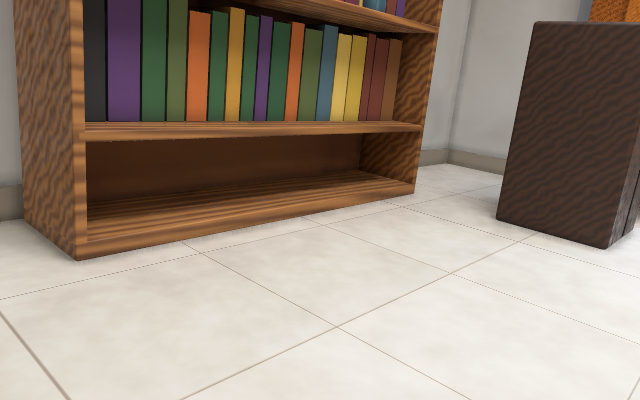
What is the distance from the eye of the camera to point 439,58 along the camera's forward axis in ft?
9.993

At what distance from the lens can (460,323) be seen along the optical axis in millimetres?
1111

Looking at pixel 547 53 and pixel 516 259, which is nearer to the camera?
pixel 516 259

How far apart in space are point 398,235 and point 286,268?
52.7cm

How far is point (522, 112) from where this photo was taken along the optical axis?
1.892 metres

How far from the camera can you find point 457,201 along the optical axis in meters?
2.288

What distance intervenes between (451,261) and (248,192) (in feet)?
2.605

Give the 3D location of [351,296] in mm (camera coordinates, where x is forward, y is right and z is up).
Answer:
(1191, 76, -234)

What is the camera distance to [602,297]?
134.2cm

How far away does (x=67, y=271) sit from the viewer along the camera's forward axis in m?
1.168

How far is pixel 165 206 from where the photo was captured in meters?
1.582

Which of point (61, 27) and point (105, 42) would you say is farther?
point (105, 42)

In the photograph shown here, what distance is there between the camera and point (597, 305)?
128.6 centimetres

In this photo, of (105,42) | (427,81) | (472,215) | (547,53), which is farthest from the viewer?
(427,81)

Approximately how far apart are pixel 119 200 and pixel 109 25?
56.5cm

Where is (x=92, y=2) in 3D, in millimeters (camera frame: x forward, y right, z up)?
(1233, -571, 496)

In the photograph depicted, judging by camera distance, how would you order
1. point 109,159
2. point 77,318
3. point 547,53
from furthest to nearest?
point 547,53 > point 109,159 > point 77,318

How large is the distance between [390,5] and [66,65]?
141.5cm

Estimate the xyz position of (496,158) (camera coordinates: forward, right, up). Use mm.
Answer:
(3132, 1125, 265)

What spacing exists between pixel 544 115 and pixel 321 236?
38.23 inches

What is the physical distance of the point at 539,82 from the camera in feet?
6.027

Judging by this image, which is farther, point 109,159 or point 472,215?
point 472,215

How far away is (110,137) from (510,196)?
148.9 cm
